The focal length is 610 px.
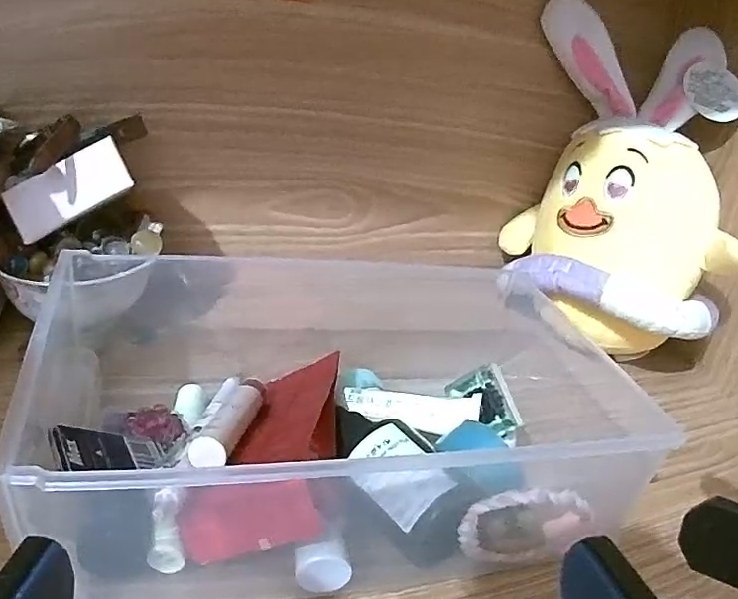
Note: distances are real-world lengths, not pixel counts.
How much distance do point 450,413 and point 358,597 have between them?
0.10 m

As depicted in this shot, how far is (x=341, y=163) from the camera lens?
1.446ft

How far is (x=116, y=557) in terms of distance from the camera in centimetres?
16.7

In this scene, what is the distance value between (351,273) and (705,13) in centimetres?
39.3

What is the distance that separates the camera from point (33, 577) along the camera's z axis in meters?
0.08

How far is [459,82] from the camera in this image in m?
0.44

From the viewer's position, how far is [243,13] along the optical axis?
1.204ft

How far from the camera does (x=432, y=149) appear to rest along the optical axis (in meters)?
0.46

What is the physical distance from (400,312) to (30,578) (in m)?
0.28

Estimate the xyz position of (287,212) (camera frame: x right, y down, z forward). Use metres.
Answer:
(-0.059, -0.064, 0.442)

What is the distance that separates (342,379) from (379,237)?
0.17m

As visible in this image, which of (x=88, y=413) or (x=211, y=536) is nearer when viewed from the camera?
(x=211, y=536)

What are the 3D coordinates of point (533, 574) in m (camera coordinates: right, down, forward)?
(0.075, 0.118, 0.242)

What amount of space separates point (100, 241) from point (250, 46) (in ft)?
0.54

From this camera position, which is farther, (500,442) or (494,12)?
(494,12)

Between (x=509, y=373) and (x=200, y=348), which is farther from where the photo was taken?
(x=509, y=373)

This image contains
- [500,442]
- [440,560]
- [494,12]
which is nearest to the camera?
[440,560]

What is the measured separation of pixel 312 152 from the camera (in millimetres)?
429

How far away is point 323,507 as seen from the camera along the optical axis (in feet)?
0.60

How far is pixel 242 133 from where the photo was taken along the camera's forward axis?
15.91 inches

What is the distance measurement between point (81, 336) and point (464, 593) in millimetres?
224

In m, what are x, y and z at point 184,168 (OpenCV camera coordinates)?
(-0.124, -0.092, 0.399)

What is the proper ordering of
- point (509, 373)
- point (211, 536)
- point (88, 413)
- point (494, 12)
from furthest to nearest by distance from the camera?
point (494, 12) → point (509, 373) → point (88, 413) → point (211, 536)
